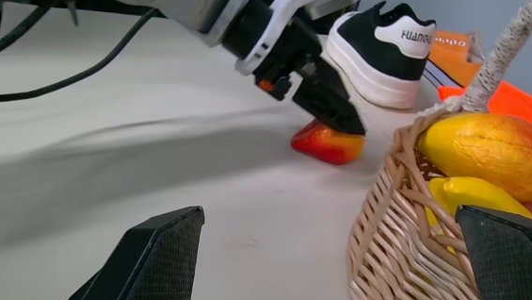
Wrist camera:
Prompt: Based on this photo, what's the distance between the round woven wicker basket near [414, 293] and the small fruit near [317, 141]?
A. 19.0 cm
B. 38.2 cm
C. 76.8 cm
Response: A.

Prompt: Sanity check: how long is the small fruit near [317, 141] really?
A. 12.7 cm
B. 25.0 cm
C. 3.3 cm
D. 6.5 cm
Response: D.

